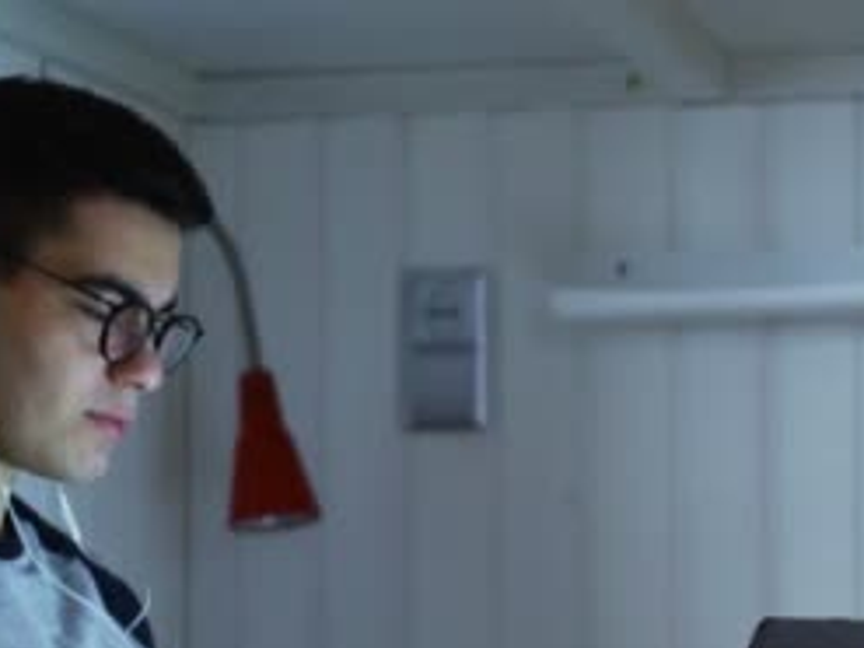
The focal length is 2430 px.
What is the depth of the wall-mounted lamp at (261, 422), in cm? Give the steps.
Edge pixels: (218, 218), (238, 532)
Physical size ≈ 28.0 cm
Size in pixels = √((238 - 218)² + (532 - 218)²) = 315 px
Distance from the camera = focal length × physical size / size in pixels = 2430 × 28.0 / 315 = 216.0 cm
